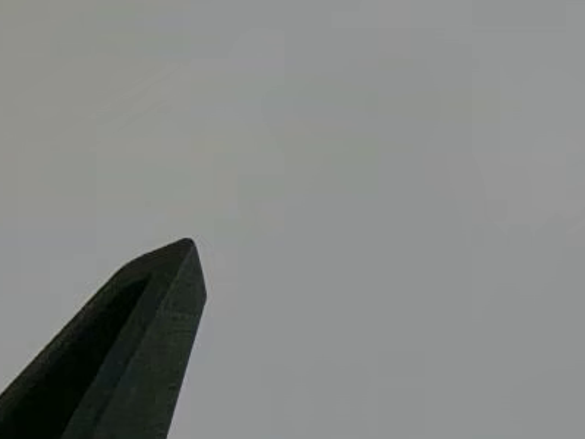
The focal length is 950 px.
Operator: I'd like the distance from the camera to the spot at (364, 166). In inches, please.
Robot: I'd estimate 12.7 in.
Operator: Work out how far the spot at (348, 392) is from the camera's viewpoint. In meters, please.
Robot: 0.248 m from the camera.
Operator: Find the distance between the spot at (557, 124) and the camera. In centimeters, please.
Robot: Its depth is about 33.1 cm.
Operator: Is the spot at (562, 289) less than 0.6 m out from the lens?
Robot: Yes.
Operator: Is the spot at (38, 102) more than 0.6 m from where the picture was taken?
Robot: No.
